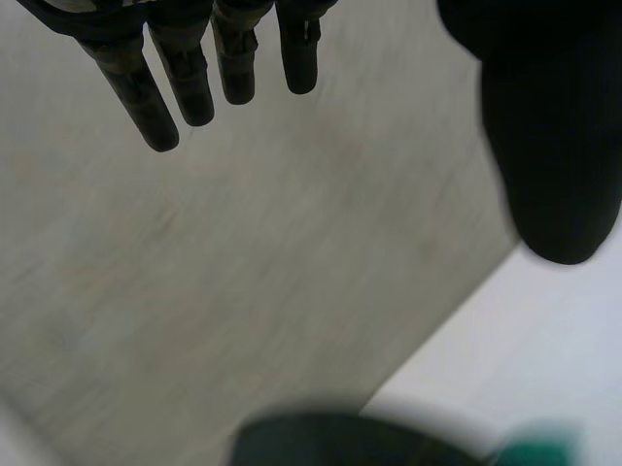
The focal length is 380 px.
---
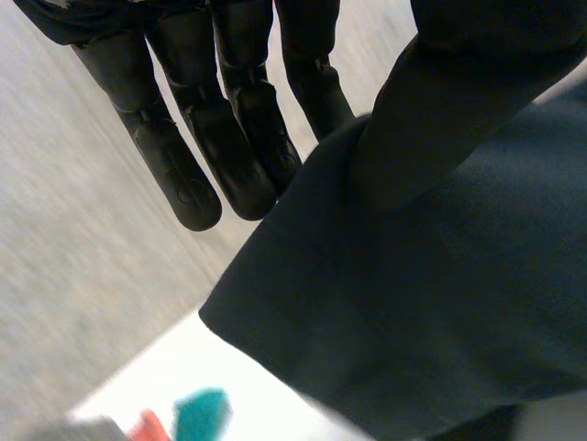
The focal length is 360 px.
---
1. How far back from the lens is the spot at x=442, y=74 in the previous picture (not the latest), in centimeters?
The z-distance from the camera to the spot at x=442, y=74 in the previous picture (not the latest) is 64.3 centimetres.
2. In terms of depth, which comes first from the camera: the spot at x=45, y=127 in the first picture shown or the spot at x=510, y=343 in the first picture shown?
Of the spot at x=45, y=127 in the first picture shown and the spot at x=510, y=343 in the first picture shown, the lower depth value goes to the spot at x=510, y=343 in the first picture shown.
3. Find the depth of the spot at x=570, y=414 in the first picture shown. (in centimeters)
The scene depth at the spot at x=570, y=414 in the first picture shown is 32.0 centimetres.
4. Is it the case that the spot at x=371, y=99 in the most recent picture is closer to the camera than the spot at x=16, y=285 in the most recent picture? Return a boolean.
false
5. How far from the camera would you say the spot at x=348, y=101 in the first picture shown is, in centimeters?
The distance from the camera to the spot at x=348, y=101 in the first picture shown is 61.1 centimetres.
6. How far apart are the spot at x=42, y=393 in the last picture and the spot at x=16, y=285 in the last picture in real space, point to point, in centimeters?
The spot at x=16, y=285 in the last picture lies at a distance from the spot at x=42, y=393 in the last picture of about 16.5 centimetres.
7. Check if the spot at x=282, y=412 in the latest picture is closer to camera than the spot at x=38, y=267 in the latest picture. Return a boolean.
true
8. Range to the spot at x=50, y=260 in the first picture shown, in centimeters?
From the look of it, the spot at x=50, y=260 in the first picture shown is 52.2 centimetres from the camera.
